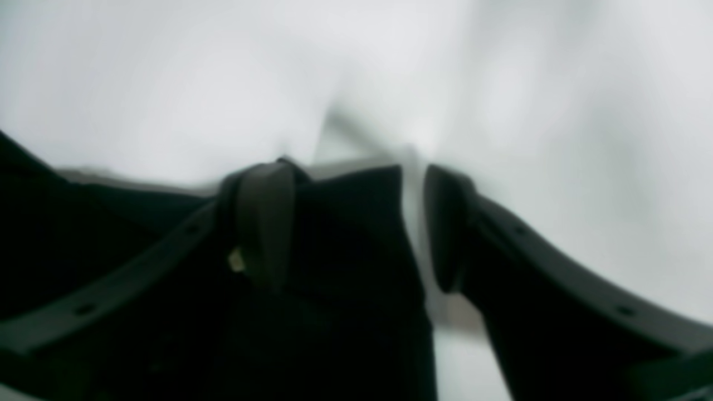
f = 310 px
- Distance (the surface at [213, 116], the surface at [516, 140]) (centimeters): 17
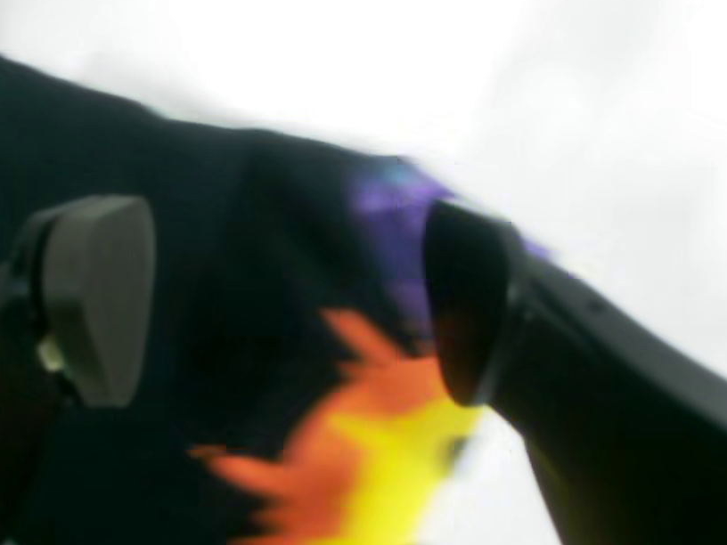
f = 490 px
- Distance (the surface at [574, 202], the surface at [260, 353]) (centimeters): 14
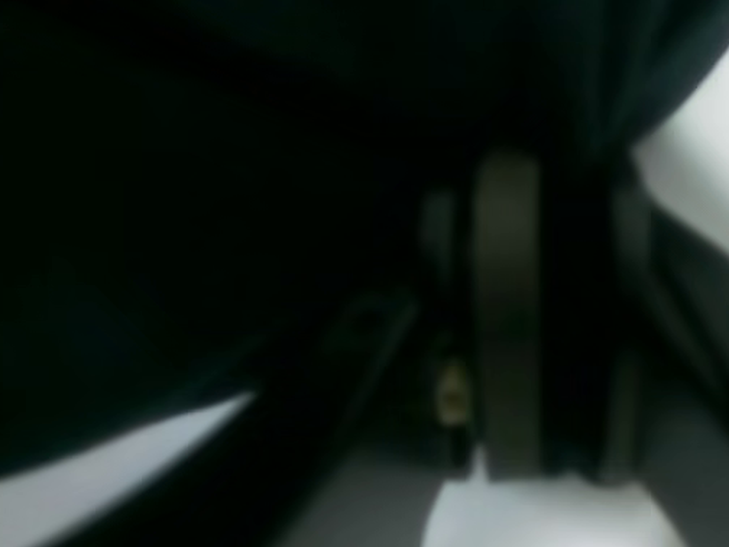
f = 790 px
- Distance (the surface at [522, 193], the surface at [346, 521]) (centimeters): 4
